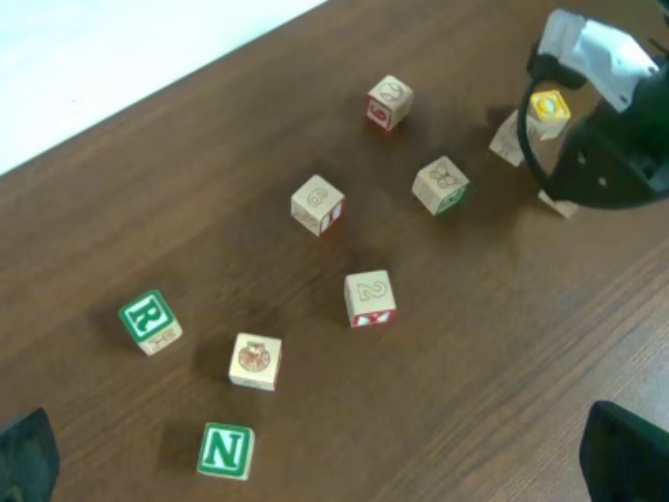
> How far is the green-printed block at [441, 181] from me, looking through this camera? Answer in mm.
Depth: 433 millimeters.
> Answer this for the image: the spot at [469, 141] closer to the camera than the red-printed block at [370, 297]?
no
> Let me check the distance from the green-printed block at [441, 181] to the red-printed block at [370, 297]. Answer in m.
Best guess: 0.117 meters.
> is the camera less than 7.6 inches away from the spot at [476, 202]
no
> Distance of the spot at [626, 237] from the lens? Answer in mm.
Approximately 456 millimeters.
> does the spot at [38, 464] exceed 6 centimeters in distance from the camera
yes
